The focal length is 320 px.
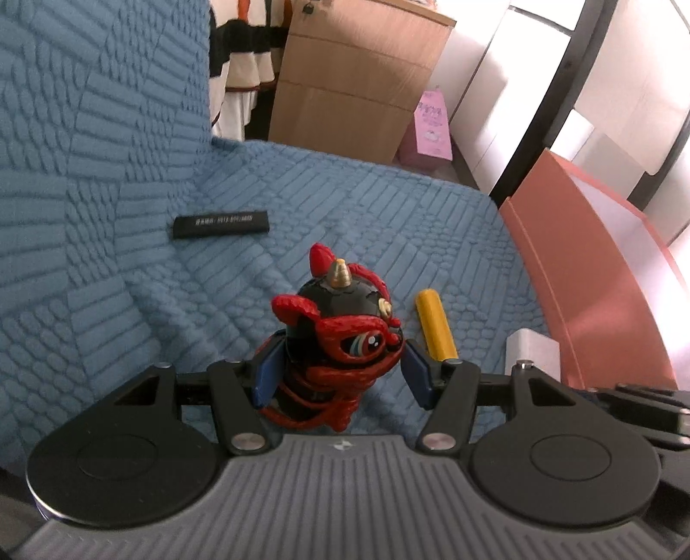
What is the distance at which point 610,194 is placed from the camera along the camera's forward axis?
34.3cm

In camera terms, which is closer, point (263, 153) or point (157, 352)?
point (157, 352)

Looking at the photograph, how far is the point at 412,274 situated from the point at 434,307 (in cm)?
4.7

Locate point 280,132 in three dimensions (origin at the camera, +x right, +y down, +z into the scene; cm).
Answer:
(-19.4, -40.7, 88.4)

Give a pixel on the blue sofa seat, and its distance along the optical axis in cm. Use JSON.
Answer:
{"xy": [345, 206], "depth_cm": 31.0}

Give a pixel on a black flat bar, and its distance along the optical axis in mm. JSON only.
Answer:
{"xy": [219, 224], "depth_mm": 251}

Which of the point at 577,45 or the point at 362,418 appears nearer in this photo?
the point at 362,418

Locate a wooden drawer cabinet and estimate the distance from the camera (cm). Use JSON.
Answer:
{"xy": [353, 77], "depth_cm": 75.2}

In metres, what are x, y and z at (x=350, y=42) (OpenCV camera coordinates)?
(0.014, -0.575, 0.668)

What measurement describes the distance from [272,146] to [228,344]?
23.7 cm

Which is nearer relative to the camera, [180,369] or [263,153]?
[180,369]

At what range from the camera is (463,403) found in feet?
0.245

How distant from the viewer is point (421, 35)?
2.123 feet

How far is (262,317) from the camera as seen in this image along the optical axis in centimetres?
22.2

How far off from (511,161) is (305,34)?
61.0 cm

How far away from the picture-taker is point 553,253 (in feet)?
0.944

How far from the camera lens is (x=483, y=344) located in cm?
25.4

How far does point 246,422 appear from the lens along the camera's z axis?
0.066 m

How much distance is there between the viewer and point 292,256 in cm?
26.0

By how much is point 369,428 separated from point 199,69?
0.329 metres
